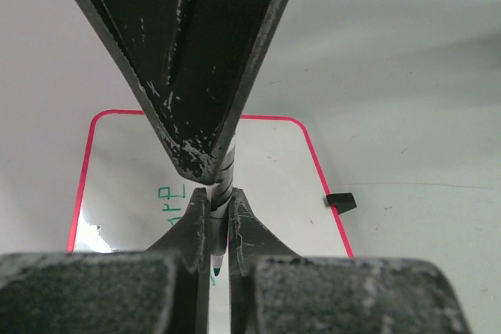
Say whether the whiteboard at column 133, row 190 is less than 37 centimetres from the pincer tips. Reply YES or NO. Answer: YES
